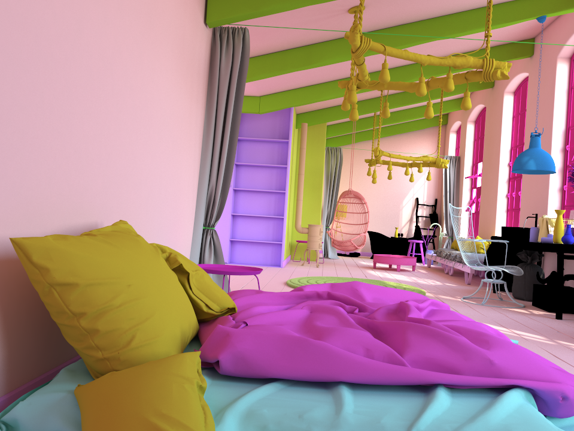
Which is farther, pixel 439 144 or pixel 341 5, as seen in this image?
pixel 439 144

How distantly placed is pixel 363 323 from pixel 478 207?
32.8 ft

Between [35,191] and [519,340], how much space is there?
3.88 m

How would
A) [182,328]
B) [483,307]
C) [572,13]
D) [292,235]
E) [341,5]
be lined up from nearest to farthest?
[182,328] → [341,5] → [483,307] → [572,13] → [292,235]

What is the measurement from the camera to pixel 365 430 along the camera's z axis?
1.82 metres

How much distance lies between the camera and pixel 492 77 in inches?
190

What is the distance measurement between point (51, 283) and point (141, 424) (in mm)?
686

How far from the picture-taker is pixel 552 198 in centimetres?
774

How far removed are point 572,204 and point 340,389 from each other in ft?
21.7

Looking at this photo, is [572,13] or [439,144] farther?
[439,144]

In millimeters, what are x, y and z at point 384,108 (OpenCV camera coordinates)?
(1077, -1183, 5851)

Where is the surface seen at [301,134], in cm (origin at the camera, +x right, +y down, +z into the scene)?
(30, -160, 1048)

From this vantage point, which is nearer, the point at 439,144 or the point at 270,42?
the point at 270,42

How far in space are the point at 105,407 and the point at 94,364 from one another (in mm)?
386

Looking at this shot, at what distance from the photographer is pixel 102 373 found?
2021 millimetres

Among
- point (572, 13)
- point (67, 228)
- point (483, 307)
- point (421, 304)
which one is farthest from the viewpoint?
point (572, 13)

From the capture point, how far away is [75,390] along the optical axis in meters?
1.91

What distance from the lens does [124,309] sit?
80.1 inches

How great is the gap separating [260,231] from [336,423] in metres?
8.20

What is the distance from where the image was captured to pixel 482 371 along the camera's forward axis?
2197 millimetres

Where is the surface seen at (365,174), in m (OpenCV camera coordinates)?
(2.23, -1.16, 15.05)

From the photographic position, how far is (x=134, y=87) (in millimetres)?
3323

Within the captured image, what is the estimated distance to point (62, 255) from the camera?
77.8 inches
